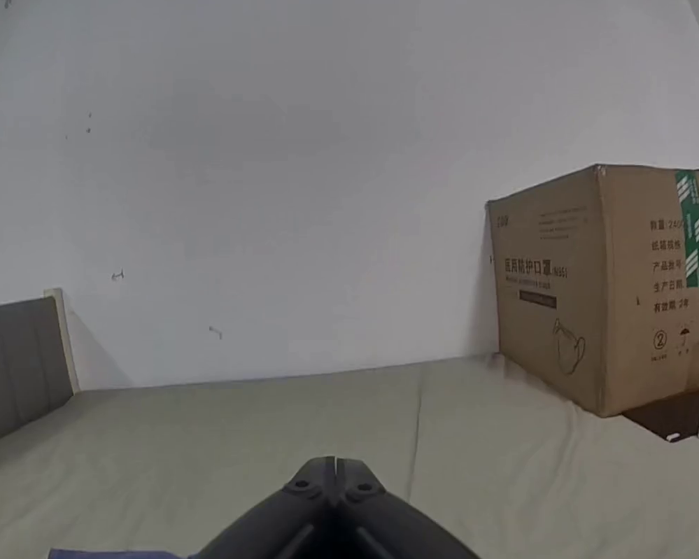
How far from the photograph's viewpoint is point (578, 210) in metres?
0.733

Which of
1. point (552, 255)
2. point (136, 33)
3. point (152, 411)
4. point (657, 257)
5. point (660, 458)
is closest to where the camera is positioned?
point (660, 458)

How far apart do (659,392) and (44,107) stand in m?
2.130

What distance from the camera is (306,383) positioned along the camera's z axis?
1137mm

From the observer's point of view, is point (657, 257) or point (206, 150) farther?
point (206, 150)

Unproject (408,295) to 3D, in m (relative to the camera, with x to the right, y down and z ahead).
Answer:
(0.190, 0.051, 1.261)

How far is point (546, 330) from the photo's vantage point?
92.7cm

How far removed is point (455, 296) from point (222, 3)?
133.5 centimetres

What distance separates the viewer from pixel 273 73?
120.5cm

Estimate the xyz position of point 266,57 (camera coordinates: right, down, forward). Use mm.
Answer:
(-271, -754, 1200)

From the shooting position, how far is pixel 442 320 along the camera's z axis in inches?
49.98

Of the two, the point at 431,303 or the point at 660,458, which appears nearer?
the point at 660,458

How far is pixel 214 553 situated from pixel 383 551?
3.3 centimetres

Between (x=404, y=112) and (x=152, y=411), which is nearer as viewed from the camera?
(x=152, y=411)

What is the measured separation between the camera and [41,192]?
1.184 m

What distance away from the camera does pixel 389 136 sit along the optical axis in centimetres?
123.2

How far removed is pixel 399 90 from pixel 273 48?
0.453m

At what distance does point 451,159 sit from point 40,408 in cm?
155.5

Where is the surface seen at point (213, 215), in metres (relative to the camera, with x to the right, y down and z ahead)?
(-0.435, -0.208, 1.222)

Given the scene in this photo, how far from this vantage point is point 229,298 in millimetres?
1237

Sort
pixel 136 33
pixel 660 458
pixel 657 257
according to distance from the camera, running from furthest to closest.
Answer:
pixel 136 33 > pixel 657 257 > pixel 660 458

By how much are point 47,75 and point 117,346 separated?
3.750 ft

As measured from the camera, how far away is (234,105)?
120.5 centimetres
